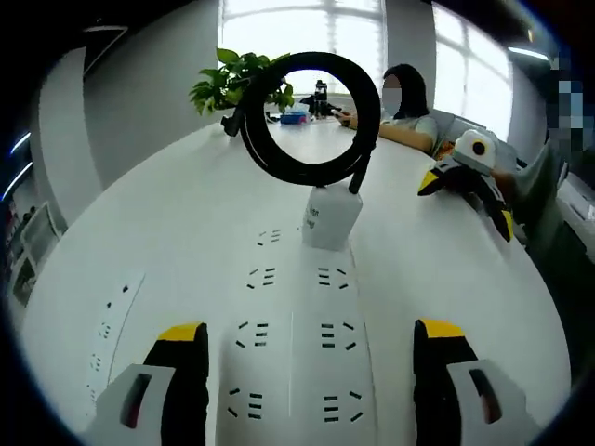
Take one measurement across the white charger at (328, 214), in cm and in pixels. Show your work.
Actual size ≈ 3.8 cm
Edges: (305, 209), (355, 221)
Apparent size = √((355 − 305)² + (221 − 209)²) = 51 px
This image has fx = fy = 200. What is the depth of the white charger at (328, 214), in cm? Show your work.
Distance = focal length × actual size ÷ apparent size = 200 × 3.8 ÷ 51 = 14.9 cm
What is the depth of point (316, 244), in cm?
15.1
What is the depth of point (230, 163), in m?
0.413
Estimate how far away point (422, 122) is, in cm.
60.4
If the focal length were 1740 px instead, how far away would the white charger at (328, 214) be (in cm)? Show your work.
Distance = focal length × actual size ÷ apparent size = 1740 × 3.8 ÷ 51 = 129.6 cm
